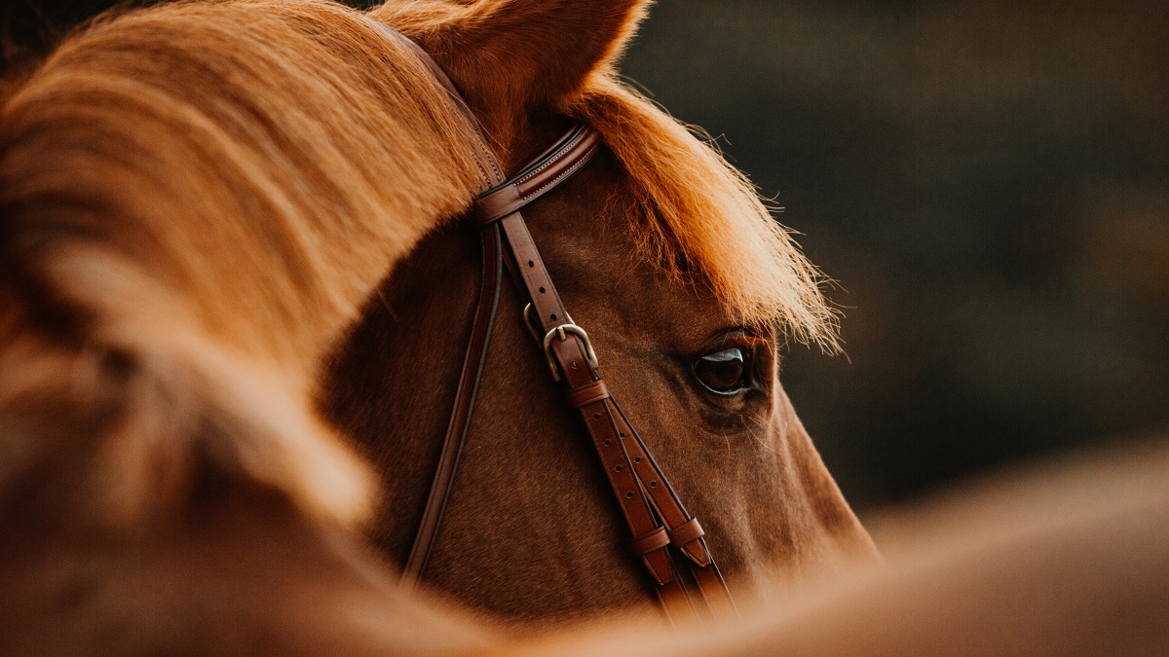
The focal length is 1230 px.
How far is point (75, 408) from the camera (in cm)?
39.1
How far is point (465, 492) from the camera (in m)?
0.68
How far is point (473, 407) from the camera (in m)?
0.69
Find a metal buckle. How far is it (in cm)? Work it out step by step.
Location: (560, 336)
Edge pixels: (524, 319), (596, 364)
Span in the image = sqrt((596 - 524)**2 + (364 - 319)**2) = 85 px
Actual span ~ 4.8 cm
Distance from the camera = focal length * actual span / span in the image = 1230 * 4.8 / 85 = 69.5 cm
